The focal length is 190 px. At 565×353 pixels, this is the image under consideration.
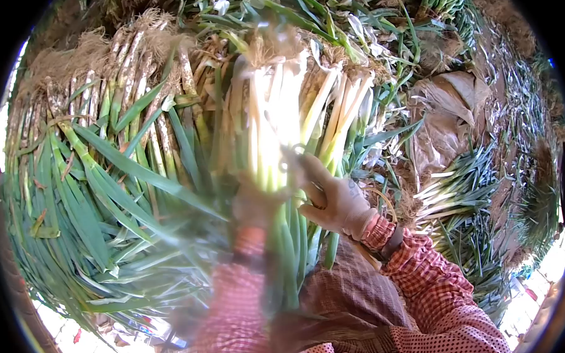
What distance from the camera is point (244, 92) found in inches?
18.87

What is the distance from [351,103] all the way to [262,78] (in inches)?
9.84

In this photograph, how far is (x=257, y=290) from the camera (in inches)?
11.11

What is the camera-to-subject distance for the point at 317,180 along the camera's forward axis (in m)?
0.308

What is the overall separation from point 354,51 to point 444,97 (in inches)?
25.90

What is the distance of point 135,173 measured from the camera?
328 mm

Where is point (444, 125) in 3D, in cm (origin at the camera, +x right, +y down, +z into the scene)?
(90.9, -30.4, 76.8)

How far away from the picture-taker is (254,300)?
0.271 metres

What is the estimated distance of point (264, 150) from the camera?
40.2cm

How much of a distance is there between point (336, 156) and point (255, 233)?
0.279 m

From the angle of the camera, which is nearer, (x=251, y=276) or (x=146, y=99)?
(x=251, y=276)

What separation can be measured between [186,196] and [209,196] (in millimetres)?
77

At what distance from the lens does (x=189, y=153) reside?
1.528ft

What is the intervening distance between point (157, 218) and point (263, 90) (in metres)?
0.449

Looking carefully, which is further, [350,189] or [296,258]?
[296,258]

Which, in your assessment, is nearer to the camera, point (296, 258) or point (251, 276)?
point (251, 276)

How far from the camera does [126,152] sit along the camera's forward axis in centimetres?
34.4

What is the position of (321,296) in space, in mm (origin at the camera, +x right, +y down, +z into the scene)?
(98, 300, 408)

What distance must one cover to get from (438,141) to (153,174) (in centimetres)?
124.1

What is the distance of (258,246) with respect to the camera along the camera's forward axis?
0.318m

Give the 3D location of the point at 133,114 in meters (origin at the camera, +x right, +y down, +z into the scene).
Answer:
(-0.360, -0.156, 0.345)
